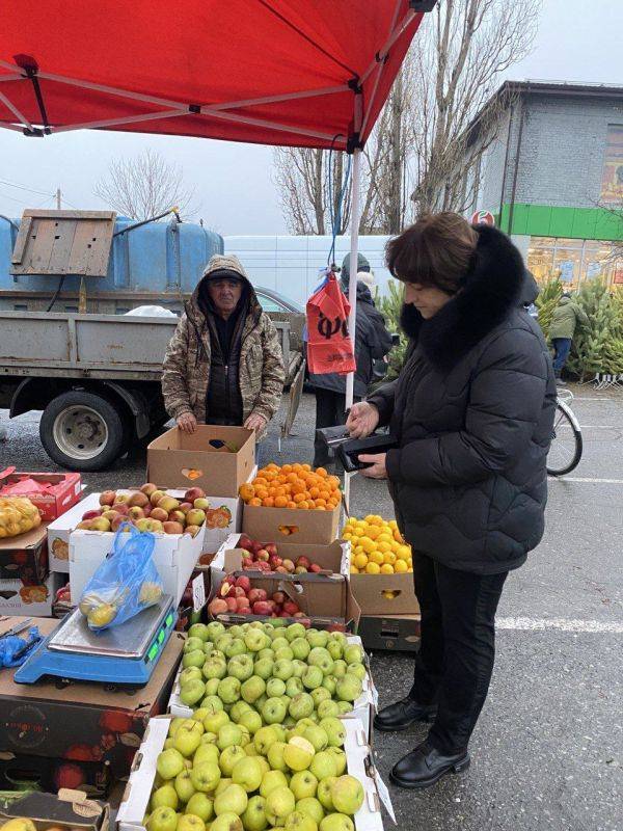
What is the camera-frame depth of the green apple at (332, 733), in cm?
166.5
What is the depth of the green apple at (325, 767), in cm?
153.4
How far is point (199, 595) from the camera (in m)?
2.389
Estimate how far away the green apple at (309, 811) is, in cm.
143.3
